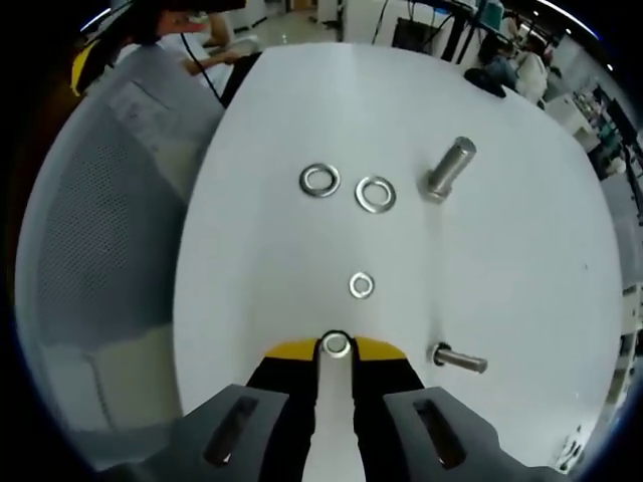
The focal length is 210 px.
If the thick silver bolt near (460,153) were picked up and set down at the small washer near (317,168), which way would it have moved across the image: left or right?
left
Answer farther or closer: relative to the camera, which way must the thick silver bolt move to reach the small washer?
farther
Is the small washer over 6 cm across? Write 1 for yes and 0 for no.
0
